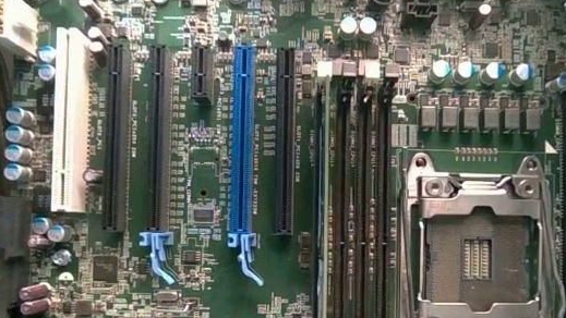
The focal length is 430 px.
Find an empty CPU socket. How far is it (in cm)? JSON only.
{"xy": [472, 246], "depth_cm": 21.2}
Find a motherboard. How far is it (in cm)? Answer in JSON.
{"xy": [211, 312], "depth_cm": 21.1}
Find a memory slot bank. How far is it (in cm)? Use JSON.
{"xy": [358, 224], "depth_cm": 21.1}
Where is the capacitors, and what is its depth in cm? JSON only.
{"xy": [464, 70], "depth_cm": 20.9}
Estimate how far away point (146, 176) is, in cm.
21.2
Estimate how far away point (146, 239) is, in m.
0.195
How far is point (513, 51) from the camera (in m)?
0.218
